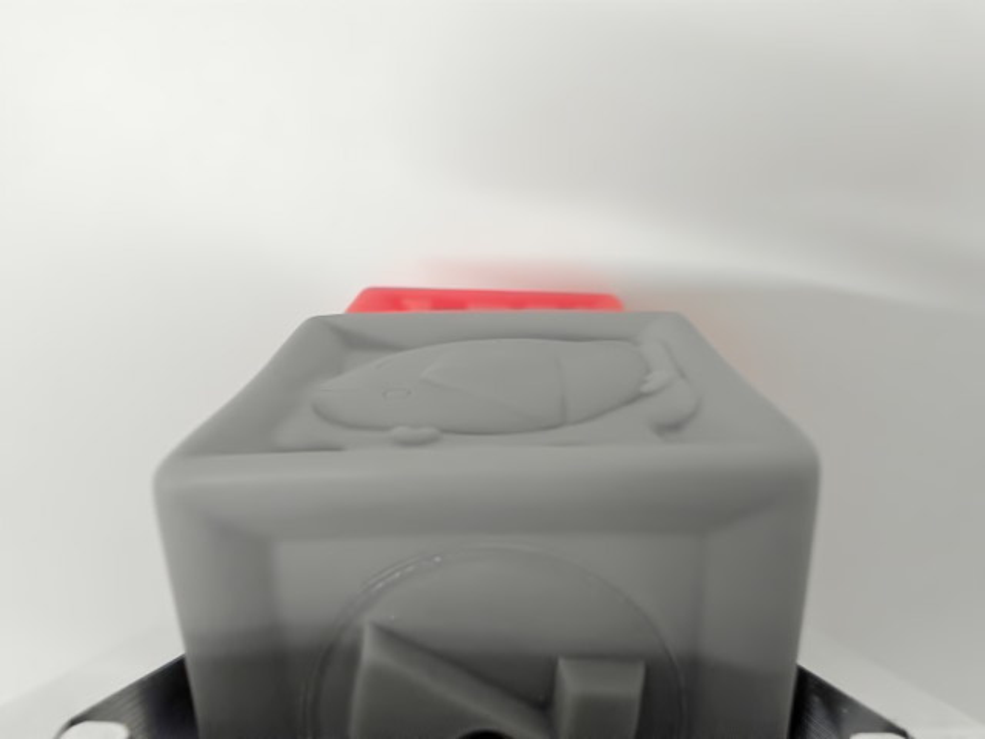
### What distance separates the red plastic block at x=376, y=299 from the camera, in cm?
15.9 centimeters

